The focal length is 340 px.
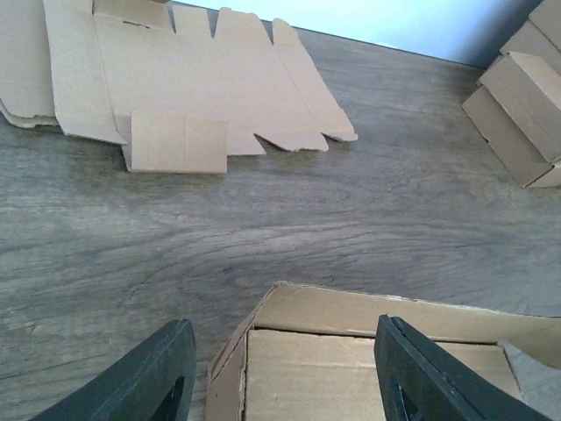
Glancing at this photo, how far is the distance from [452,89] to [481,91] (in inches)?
2.77

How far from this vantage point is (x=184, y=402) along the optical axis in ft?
0.292

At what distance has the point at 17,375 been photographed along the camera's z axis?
20.4cm

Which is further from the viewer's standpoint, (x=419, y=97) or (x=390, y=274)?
(x=419, y=97)

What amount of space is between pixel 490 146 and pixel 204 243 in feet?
1.662

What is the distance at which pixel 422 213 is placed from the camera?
412 millimetres

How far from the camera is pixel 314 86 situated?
0.472 m

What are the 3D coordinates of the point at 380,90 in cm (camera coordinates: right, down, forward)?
(15.2, -19.2, 53.6)

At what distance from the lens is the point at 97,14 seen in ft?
1.260

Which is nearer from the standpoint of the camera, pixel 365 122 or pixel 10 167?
pixel 10 167

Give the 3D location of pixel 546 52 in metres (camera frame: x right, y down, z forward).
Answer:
(0.439, -0.270, 0.568)

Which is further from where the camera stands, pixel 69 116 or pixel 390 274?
pixel 390 274

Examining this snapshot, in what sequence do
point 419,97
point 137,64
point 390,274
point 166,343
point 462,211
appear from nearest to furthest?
point 166,343, point 390,274, point 137,64, point 462,211, point 419,97

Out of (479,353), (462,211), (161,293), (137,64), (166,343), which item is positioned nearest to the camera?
(166,343)

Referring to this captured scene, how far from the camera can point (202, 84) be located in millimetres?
395

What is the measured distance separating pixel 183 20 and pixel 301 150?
0.235m

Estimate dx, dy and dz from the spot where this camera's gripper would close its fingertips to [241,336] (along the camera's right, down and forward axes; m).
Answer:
(-0.023, 0.029, 0.082)

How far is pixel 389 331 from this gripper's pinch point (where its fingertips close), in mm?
28

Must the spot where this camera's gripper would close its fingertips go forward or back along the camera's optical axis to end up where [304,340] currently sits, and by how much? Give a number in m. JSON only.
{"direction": "forward", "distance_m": 0.088}

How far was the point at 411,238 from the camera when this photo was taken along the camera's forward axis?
1.259ft

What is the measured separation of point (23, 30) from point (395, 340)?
0.435 m

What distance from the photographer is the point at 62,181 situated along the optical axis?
0.278 metres

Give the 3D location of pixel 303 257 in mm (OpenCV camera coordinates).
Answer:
(18, 41, 320)

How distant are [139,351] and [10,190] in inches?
10.36

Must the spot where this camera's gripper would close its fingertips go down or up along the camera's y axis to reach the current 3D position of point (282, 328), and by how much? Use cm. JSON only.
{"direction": "down", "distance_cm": 2.6}

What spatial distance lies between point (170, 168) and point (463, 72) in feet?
2.149

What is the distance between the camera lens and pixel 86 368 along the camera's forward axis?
0.217 meters
